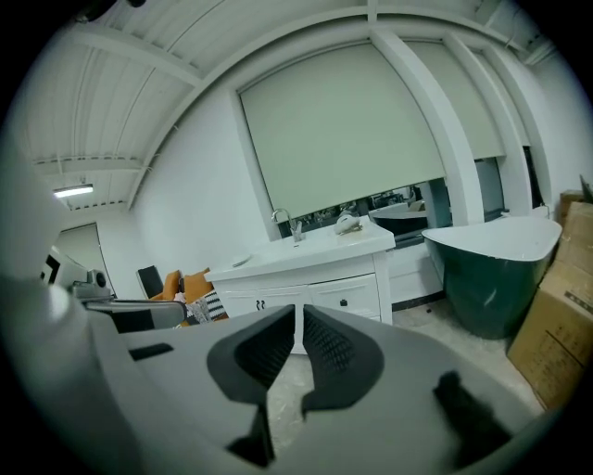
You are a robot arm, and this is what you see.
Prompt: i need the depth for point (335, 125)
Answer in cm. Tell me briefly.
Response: Roughly 98 centimetres from the viewpoint.

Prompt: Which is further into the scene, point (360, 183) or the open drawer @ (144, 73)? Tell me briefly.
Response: I don't see any open drawer in this image.

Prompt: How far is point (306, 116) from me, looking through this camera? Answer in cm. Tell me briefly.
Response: I'd say 103 centimetres.

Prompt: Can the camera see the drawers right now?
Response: Yep.

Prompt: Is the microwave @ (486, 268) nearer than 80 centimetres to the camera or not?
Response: This photo doesn't show any microwave.

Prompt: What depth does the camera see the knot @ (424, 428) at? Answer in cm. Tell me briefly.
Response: I don't see any knot in this image.

